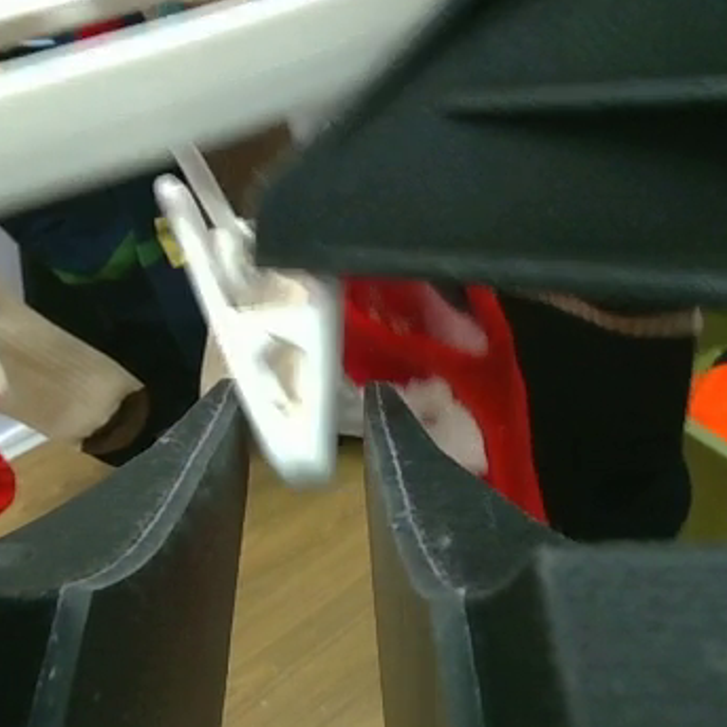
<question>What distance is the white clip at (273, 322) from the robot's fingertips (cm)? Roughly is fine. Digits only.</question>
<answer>2</answer>
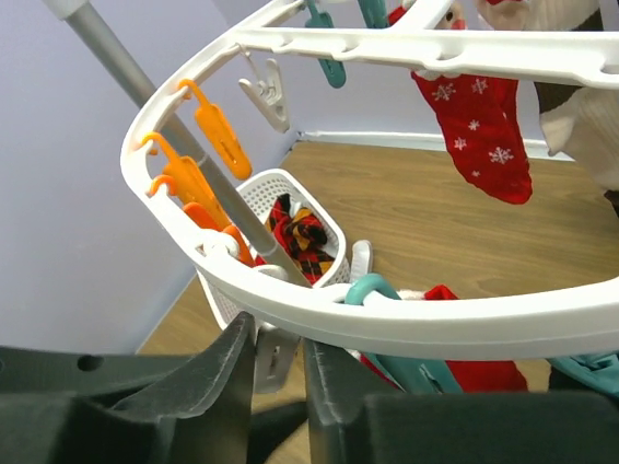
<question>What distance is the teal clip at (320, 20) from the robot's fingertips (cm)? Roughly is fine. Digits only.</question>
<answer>23</answer>
